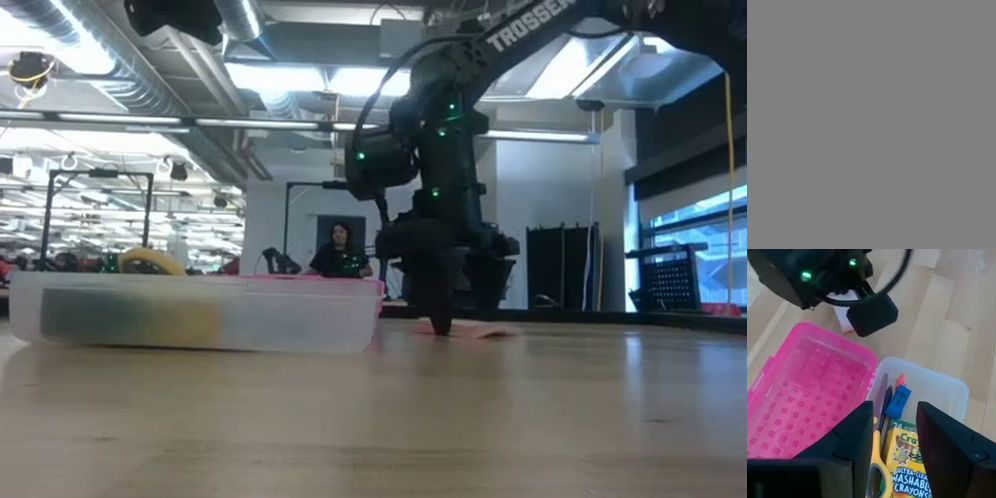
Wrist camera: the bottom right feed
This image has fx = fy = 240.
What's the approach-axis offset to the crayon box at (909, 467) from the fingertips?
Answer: To be level with the crayon box at (909, 467), the gripper must still advance 13.4 centimeters.
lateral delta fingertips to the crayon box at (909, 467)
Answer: Seen from the wrist camera, the crayon box at (909, 467) is offset from the fingertips by 3.1 centimeters to the right.
